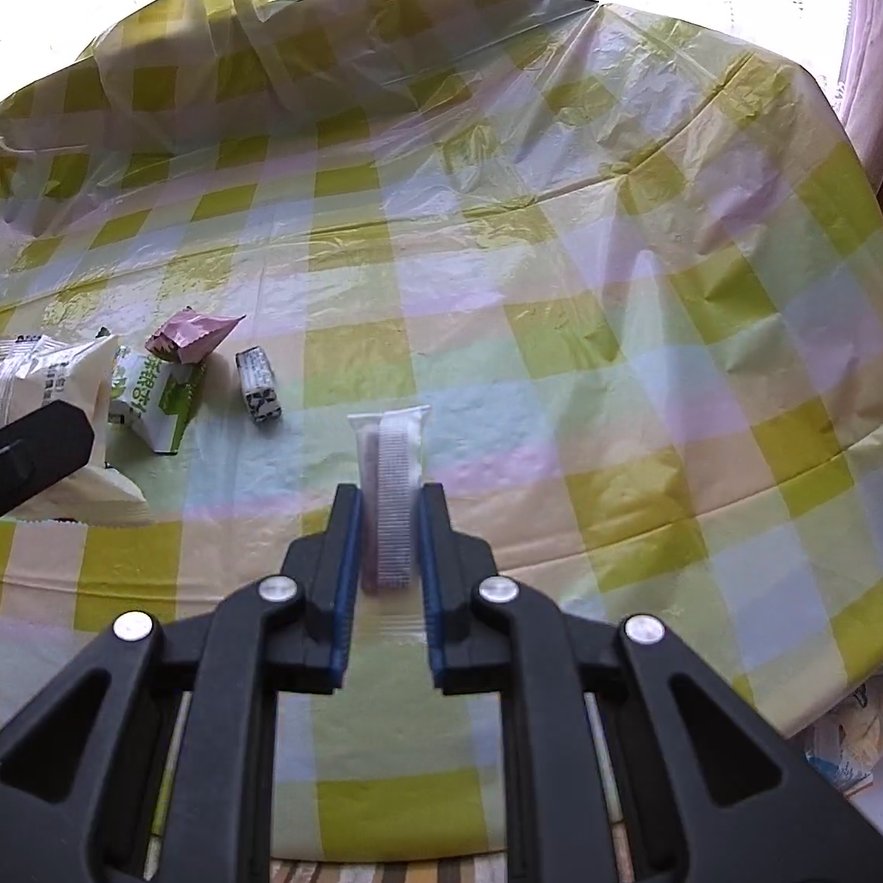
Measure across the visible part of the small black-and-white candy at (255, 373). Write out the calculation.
True size: about 3.8 cm
Edge pixels: (249, 348), (267, 421)
Apparent size = sqrt((267 - 249)^2 + (421 - 348)^2) = 75 px
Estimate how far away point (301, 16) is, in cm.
39.7
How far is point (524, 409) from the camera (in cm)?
21.9
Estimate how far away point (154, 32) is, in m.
0.377
